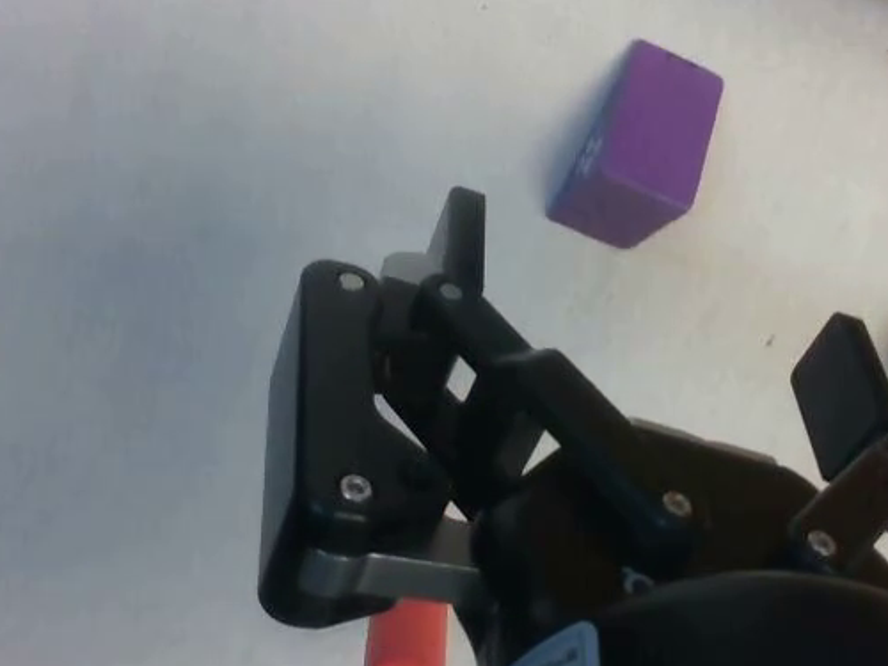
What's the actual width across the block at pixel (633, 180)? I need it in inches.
Roughly 1.3 inches.
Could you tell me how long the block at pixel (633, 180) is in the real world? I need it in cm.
Roughly 5.5 centimeters.
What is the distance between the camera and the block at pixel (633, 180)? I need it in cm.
Roughly 28.6 centimeters.
